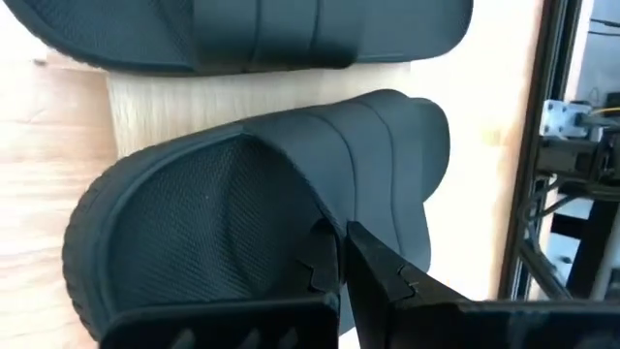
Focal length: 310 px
### Where along the depth axis is the spot at (441,262), counting from the camera?
(A) 864 mm
(B) 181 mm
(C) 83 mm
(D) 395 mm
D

### The spot at (598,276) is it farther from camera than the spot at (528,14)?
(A) Yes
(B) No
A

### Is the spot at (273,111) nearer to the camera than the spot at (467,154), or the other way round?
(A) the spot at (467,154)
(B) the spot at (273,111)
B

### If you measured from the camera, would the spot at (490,183) or the spot at (10,165) be closer?
(A) the spot at (490,183)
(B) the spot at (10,165)
B

### How far from the spot at (528,14) is the spot at (10,165)?
(A) 302 mm
(B) 533 mm
B

